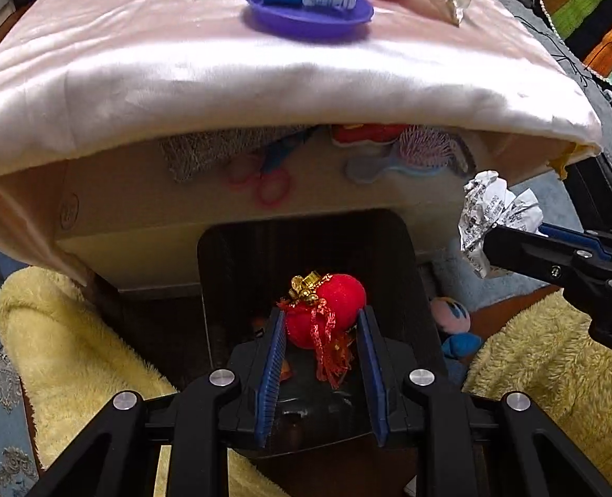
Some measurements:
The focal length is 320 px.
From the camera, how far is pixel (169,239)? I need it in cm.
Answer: Close to 28.2 centimetres.
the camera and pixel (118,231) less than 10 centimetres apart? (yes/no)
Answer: no
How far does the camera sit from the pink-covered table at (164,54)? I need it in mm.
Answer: Depth: 121 millimetres.
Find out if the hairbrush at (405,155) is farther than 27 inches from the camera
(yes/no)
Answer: no
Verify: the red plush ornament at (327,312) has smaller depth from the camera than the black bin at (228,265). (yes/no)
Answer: yes
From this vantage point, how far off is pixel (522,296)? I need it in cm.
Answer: 55.8 centimetres, roughly.
